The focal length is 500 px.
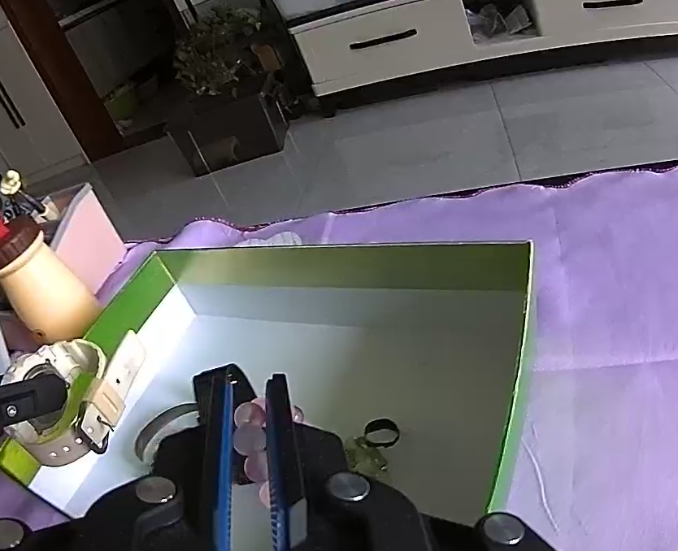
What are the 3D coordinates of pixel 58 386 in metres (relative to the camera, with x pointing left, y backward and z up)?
(0.133, -0.210, -0.055)

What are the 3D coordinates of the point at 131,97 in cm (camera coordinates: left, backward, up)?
(134.0, -295.0, 118.9)

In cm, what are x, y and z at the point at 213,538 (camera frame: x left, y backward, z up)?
(1.9, -7.1, -4.3)

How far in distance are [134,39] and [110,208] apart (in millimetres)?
1900

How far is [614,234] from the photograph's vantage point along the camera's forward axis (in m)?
0.334

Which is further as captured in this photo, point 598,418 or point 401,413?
point 401,413

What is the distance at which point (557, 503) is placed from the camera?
0.701ft

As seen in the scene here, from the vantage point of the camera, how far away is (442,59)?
5.237 ft

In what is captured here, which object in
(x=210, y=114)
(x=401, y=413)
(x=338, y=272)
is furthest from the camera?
(x=210, y=114)

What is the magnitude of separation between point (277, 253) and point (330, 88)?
155.6 centimetres

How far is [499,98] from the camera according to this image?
153.7 centimetres

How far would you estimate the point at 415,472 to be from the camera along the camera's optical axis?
0.251 metres

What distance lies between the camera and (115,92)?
2860 mm

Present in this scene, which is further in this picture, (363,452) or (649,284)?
(649,284)

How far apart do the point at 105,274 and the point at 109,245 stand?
0.113 feet

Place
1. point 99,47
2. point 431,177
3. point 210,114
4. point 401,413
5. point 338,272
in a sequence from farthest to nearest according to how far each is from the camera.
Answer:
point 99,47 → point 210,114 → point 431,177 → point 338,272 → point 401,413

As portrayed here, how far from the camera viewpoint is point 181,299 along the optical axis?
39.7 cm

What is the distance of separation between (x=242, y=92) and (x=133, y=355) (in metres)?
1.622

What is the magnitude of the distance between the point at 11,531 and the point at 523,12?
6.112ft

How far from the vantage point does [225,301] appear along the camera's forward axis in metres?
0.381

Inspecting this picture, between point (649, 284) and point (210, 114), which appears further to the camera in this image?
point (210, 114)

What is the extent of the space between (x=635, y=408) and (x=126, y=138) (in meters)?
2.873

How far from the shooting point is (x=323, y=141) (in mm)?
1691
